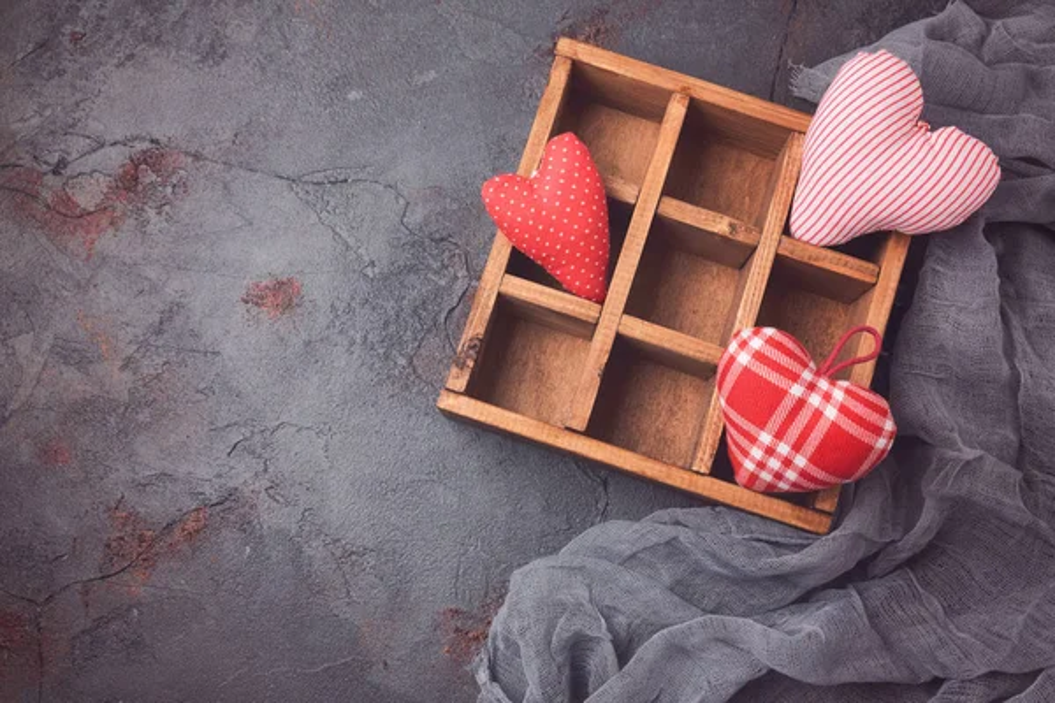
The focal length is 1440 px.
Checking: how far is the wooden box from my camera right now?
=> 863 mm.
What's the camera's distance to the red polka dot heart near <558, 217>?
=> 797 mm.
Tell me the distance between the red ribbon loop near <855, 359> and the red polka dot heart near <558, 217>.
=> 182 mm.
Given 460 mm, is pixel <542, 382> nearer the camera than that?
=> No.
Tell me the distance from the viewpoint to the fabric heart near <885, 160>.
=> 792 mm.
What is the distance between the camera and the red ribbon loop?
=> 792 mm.
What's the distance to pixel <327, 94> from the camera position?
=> 916 mm.
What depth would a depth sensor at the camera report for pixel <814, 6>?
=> 921 mm.
